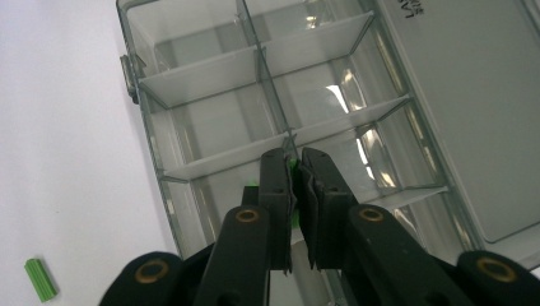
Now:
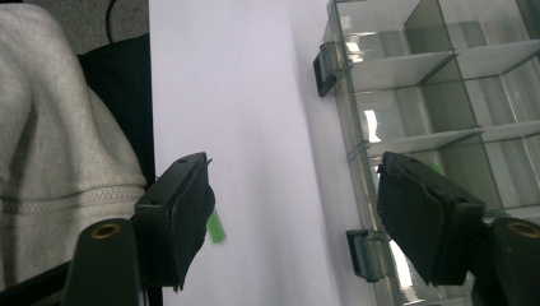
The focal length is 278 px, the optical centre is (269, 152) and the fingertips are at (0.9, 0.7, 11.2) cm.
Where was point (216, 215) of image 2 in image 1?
[43, 265]
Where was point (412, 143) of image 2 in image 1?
[227, 158]
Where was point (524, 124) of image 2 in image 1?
[339, 117]
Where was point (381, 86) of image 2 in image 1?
[208, 92]
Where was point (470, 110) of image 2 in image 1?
[280, 111]
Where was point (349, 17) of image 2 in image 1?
[154, 20]
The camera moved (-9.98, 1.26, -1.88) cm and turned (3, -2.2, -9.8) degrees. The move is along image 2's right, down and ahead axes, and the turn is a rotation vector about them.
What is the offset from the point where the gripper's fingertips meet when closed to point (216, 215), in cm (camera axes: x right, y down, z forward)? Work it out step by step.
In image 1: (43, 265)
Lens distortion: small
With the camera's turn undone = (43, 265) rotated by (-3, 2.2, 9.8) degrees = (39, 239)
Parallax in x = 39 − 216 = -177 px
Pixels from centre = 39 − 269 = -230 px
Depth = (focal length × move right − pixels from centre × move ahead) ÷ parallax = (278 × (-9.98) − (-230) × (-1.88)) ÷ (-177) = (-2774.44 − 432.4) ÷ (-177) = -3206.84 ÷ (-177) = 18.1 cm
Right of the camera = (x − centre x) × depth ÷ focal length = (216 − 269) × 18.1 ÷ 278 = -3.5 cm
Down from the camera = (y − centre y) × depth ÷ focal length = (215 − 152) × 18.1 ÷ 278 = 4.1 cm
From the fingertips = (right, down, depth) − fingertips = (-3.5, 4.1, 18.1) − (0.9, 0.7, 11.2) = (-4.4, 3.4, 6.9) cm
Between the fingers? no
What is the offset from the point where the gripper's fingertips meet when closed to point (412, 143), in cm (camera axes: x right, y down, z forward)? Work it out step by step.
In image 1: (227, 158)
Lens distortion: small
With the camera's turn undone = (227, 158) rotated by (-3, 2.2, 9.8) degrees = (236, 166)
Parallax in x = 236 − 412 = -176 px
Pixels from centre = 236 − 269 = -33 px
Depth = (focal length × move right − pixels from centre × move ahead) ÷ parallax = (278 × (-9.98) − (-33) × (-1.88)) ÷ (-176) = (-2774.44 − 62.04) ÷ (-176) = -2836.48 ÷ (-176) = 16.1 cm
Right of the camera = (x − centre x) × depth ÷ focal length = (412 − 269) × 16.1 ÷ 278 = 8.3 cm
Down from the camera = (y − centre y) × depth ÷ focal length = (143 − 152) × 16.1 ÷ 278 = -0.5 cm
From the fingertips = (right, down, depth) − fingertips = (8.3, -0.5, 16.1) − (0.9, 0.7, 11.2) = (7.4, -1.2, 4.9) cm
Between the fingers? no
